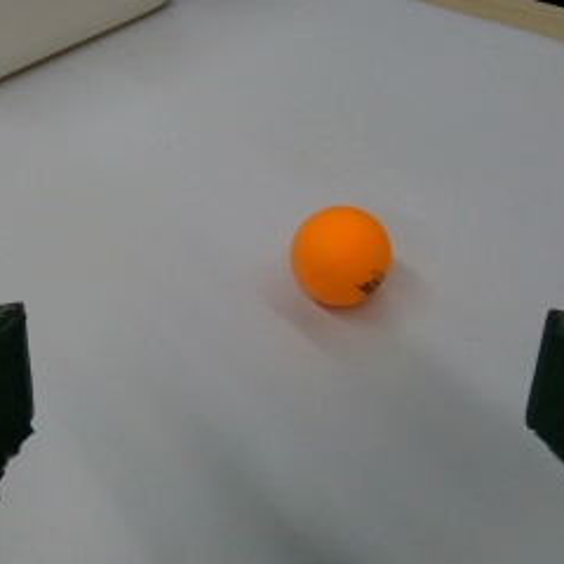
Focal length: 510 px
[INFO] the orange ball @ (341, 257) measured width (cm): 3.9
